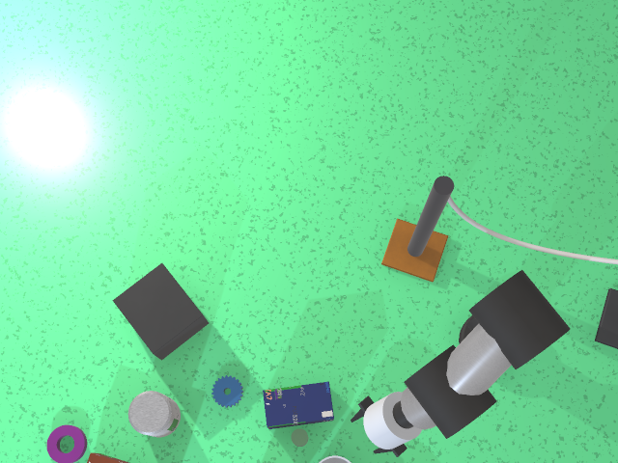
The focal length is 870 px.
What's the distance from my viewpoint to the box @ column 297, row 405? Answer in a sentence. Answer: Looking through the camera, the box @ column 297, row 405 is about 4.9 feet away.
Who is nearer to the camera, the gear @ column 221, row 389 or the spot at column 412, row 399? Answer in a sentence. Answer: Comparing the gear @ column 221, row 389 with the spot at column 412, row 399, the nearer to the camera is the spot at column 412, row 399.
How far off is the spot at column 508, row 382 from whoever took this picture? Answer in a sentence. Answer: From where the picture was taken, the spot at column 508, row 382 is about 5.2 feet away.
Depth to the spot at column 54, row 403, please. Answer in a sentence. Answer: The spot at column 54, row 403 appears at a camera distance of 5.2 feet.
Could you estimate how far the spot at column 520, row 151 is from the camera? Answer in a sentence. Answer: Measured from the camera, the spot at column 520, row 151 is 5.6 feet away.
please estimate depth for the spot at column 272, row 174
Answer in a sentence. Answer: The spot at column 272, row 174 appears at a camera distance of 5.6 feet.
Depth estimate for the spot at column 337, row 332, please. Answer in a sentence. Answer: Measured from the camera, the spot at column 337, row 332 is 5.3 feet away.
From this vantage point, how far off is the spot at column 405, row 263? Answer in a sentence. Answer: The spot at column 405, row 263 is at a depth of 5.4 feet.
